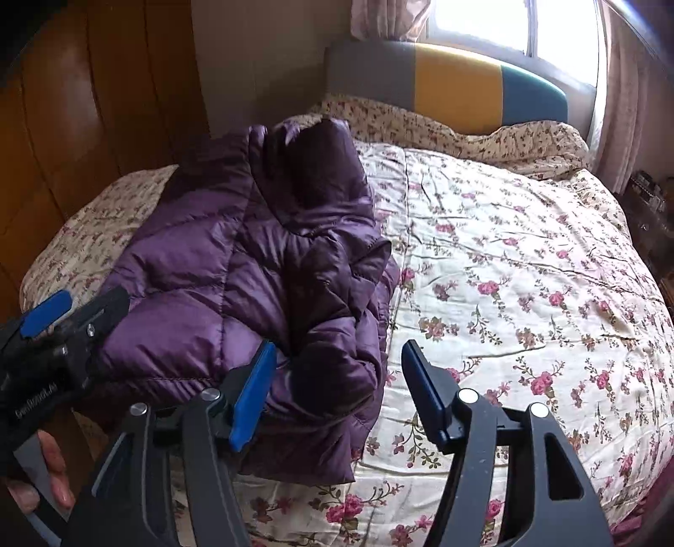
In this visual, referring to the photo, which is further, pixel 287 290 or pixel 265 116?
pixel 265 116

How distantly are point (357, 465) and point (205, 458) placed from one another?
0.128 metres

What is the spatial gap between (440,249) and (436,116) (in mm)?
855

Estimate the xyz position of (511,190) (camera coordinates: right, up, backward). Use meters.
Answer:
(0.342, 0.179, -0.400)

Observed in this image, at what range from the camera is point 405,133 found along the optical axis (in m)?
0.862

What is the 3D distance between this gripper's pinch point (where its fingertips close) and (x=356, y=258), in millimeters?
55

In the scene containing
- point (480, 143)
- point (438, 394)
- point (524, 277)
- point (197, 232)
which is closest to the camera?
point (438, 394)

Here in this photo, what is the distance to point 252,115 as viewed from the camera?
4.312ft

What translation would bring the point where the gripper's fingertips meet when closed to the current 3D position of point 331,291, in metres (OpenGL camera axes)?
(-0.004, 0.032, -0.001)

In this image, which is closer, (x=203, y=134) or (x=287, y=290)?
(x=287, y=290)

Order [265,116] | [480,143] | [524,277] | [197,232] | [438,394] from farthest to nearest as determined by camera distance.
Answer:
[265,116]
[480,143]
[524,277]
[197,232]
[438,394]

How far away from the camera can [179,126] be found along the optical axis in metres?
1.171

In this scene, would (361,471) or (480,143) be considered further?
(480,143)

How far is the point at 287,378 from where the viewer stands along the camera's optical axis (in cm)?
10.3

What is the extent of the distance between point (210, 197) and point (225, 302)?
4.13 inches

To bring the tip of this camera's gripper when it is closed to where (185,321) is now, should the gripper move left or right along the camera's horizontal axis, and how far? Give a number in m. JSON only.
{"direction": "left", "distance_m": 0.075}

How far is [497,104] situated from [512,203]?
2.499 feet

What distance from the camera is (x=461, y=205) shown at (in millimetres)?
361

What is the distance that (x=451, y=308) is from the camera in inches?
8.99

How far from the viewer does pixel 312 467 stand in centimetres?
11.1

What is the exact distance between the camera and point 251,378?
83 millimetres

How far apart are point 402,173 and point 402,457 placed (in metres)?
0.421

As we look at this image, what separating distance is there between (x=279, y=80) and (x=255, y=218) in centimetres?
147.5

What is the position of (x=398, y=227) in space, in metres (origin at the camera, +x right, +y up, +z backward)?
(0.077, 0.068, -0.315)

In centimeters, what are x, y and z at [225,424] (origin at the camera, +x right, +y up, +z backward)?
(-3.3, -4.3, -6.4)

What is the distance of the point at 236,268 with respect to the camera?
0.146 metres

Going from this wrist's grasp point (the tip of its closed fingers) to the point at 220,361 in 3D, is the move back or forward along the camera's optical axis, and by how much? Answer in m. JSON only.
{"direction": "back", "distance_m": 0.027}
